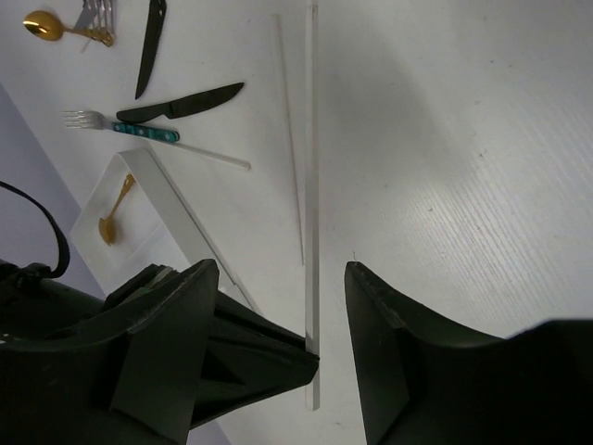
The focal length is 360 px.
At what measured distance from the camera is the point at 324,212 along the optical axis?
0.339 m

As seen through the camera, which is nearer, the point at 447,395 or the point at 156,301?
the point at 447,395

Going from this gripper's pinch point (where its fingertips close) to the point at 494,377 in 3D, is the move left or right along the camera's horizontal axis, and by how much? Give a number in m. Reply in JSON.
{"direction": "right", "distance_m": 0.031}

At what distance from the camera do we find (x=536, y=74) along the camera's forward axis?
21.5 cm

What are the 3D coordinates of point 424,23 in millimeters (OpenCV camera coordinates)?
(87, -135, 237)

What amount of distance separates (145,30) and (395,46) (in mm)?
269

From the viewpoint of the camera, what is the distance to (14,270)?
172 mm

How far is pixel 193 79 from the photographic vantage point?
1.204 feet

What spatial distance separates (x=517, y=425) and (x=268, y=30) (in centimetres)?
32.4

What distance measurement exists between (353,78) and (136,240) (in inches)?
16.05

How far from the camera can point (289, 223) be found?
14.49 inches

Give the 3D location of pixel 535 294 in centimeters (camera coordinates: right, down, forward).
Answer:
(17.7, 4.8, 26.2)

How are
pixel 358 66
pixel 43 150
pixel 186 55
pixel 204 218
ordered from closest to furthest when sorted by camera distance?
pixel 358 66, pixel 186 55, pixel 204 218, pixel 43 150

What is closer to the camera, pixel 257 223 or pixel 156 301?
pixel 156 301

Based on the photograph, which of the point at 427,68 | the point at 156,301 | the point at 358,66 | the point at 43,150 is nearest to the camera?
the point at 156,301

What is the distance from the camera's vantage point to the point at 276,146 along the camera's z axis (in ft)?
1.117

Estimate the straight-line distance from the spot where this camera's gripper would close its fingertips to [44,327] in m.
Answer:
0.104

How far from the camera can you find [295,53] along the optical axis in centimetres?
29.5

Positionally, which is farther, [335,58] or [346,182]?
[346,182]

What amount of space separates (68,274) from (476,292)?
0.605 metres

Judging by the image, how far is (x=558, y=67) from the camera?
0.683ft

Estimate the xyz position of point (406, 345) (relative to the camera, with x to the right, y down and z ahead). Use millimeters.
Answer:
(22, 23, 71)

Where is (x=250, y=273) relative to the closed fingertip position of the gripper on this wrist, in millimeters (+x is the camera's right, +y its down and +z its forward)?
(-45, 37, 281)

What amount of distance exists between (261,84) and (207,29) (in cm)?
7.7

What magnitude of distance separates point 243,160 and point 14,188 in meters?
0.457

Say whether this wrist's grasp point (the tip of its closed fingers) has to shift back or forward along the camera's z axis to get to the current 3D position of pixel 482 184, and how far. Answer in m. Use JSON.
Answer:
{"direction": "forward", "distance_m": 0.105}

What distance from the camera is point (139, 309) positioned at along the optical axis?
3.65 inches
